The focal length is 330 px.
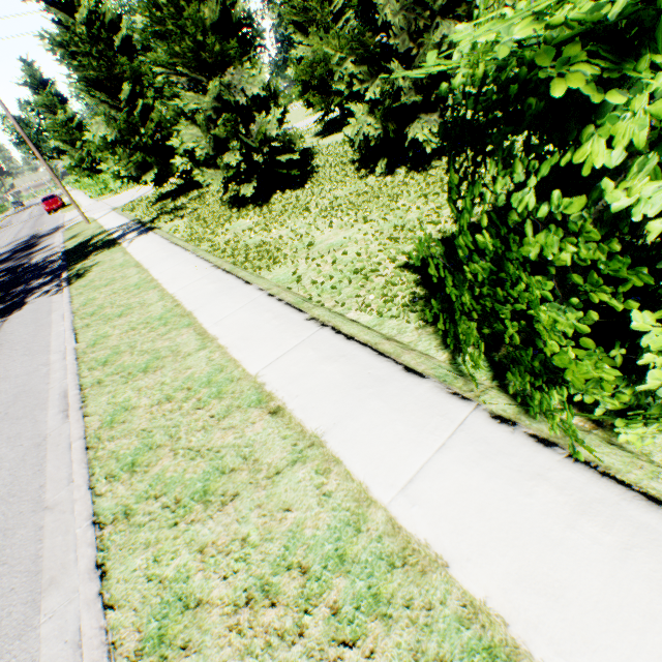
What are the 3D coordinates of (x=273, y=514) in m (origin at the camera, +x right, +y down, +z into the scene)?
(-0.45, 1.44, 2.60)

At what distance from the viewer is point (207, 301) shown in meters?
6.14

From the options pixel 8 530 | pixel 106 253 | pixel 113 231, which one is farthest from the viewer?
pixel 113 231

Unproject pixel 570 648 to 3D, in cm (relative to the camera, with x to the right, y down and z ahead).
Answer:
(119, 158, 165)

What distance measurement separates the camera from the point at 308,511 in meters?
2.54

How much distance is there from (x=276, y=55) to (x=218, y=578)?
9912 cm

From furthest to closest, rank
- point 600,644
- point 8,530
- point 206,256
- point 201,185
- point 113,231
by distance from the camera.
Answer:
point 201,185 → point 113,231 → point 206,256 → point 8,530 → point 600,644

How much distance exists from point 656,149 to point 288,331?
12.6 ft

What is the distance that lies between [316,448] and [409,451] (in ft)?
2.69

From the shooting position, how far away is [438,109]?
8289mm

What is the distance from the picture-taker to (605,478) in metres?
2.17

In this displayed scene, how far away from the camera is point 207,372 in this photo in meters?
4.35

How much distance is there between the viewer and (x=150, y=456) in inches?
136

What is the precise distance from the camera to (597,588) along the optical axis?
5.86 feet

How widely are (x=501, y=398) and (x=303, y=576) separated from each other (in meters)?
2.05

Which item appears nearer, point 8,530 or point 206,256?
point 8,530

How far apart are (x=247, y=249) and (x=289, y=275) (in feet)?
7.50

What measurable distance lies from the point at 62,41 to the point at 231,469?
19.5 m

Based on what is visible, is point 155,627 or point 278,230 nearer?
point 155,627

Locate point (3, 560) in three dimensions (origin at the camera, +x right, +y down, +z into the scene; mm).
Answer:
(-3073, 2151, 3107)

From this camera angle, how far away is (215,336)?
504cm

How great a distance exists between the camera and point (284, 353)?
4.22m

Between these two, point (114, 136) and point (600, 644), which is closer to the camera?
point (600, 644)
